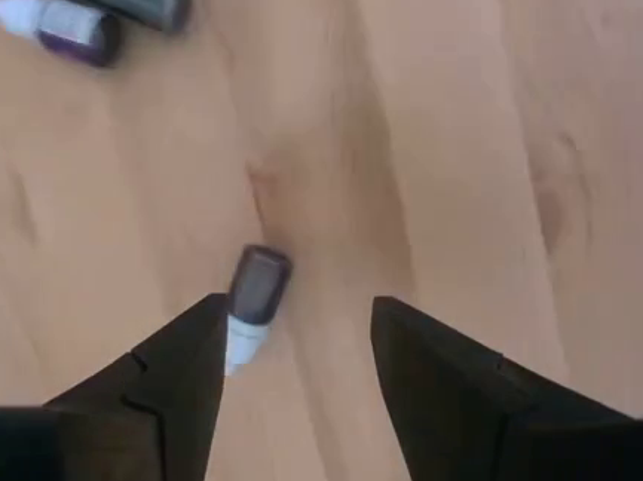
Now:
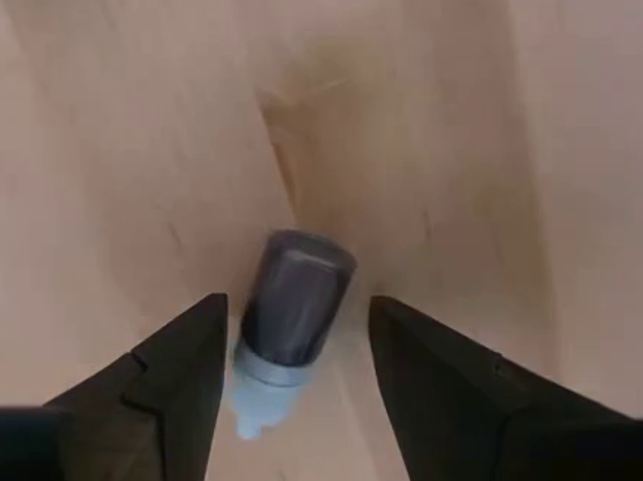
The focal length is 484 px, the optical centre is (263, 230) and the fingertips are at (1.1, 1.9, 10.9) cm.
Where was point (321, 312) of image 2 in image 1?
[270, 290]
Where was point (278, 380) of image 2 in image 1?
[247, 333]
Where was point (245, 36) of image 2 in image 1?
[242, 128]
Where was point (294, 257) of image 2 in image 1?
[257, 259]
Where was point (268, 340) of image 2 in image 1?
[239, 306]
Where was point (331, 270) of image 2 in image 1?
[277, 266]
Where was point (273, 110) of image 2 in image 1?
[255, 175]
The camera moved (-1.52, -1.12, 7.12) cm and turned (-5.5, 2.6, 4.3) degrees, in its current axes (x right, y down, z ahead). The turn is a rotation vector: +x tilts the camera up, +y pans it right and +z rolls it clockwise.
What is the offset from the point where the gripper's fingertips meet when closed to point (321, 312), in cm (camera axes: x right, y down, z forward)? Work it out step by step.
In image 1: (270, 290)
Lens distortion: small
With the camera's turn undone = (270, 290) rotated by (5.5, -2.6, -4.3) degrees = (251, 243)
Disparity in x = 251 - 321 = -70 px
Pixels from centre = 251 - 263 = -12 px
Depth = (focal length · move right - pixels from centre · move ahead) / disparity = (484 · (-1.52) - (-12) · 7.12) / (-70) = (-735.68 - (-85.44)) / (-70) = -650.24 / (-70) = 9.3 cm
Right of the camera = (x - centre x) · depth / focal length = (321 - 263) · 9.3 / 484 = 1.1 cm
Down from the camera = (y - centre y) · depth / focal length = (312 - 230) · 9.3 / 484 = 1.6 cm
Offset = (right, down, depth) - fingertips = (1.1, 1.6, 9.3) - (1.1, 1.9, 10.9) = (0.0, -0.3, -1.6) cm
Between the fingers? yes
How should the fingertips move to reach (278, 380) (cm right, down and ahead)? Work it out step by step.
In image 1: (247, 333)
Lens distortion: small
With the camera's turn undone = (247, 333) rotated by (5.5, -2.6, -4.3) degrees = (231, 287)
Disparity in y = 287 - 380 = -93 px
Pixels from centre = 287 - 230 = 57 px
Depth = (focal length · move down - pixels from centre · move ahead) / disparity = (484 · (-1.12) - 57 · 7.12) / (-93) = (-542.08 - 405.84) / (-93) = -947.92 / (-93) = 10.2 cm
Right of the camera = (x - centre x) · depth / focal length = (278 - 263) · 10.2 / 484 = 0.3 cm
Down from the camera = (y - centre y) · depth / focal length = (380 - 230) · 10.2 / 484 = 3.2 cm
Offset = (right, down, depth) - fingertips = (0.3, 3.2, 10.2) - (1.1, 1.9, 10.9) = (-0.8, 1.3, -0.7) cm
Between the fingers? yes
